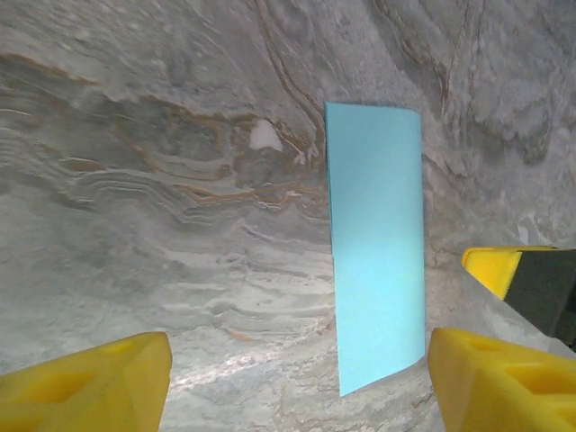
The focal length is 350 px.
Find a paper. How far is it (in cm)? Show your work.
Pixel: (373, 141)
Opposite edges: (372, 106), (382, 377)
Apparent size = sqrt((382 - 372)^2 + (377 - 106)^2) = 271 px
True size: about 20.1 cm
Depth = focal length * true size / apparent size = 350 * 20.1 / 271 = 26.0 cm
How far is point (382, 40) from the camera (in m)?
0.263
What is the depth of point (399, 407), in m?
0.276
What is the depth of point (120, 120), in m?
0.158
